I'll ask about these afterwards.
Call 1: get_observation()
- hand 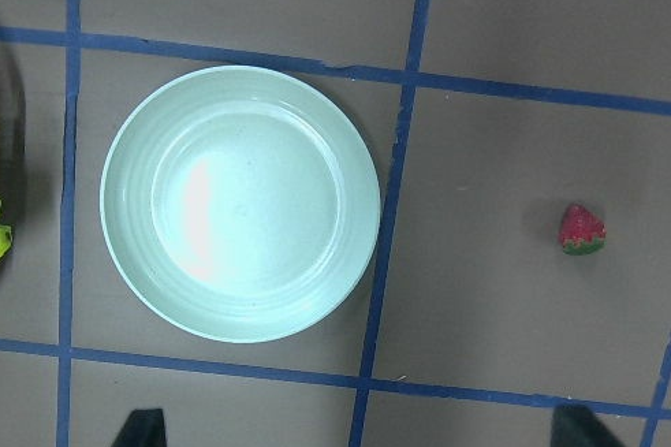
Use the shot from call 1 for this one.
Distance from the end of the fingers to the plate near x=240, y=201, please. About 32.3 cm from the plate near x=240, y=201.
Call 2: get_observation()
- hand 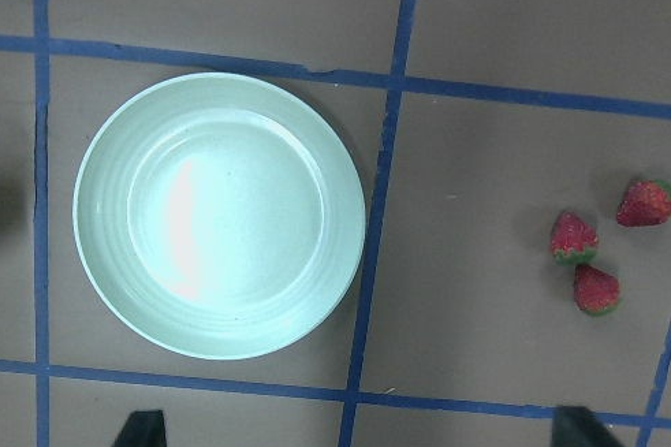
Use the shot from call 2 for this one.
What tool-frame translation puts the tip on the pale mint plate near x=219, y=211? 8.2 cm left, 1.6 cm up and 29.5 cm forward in the gripper frame.
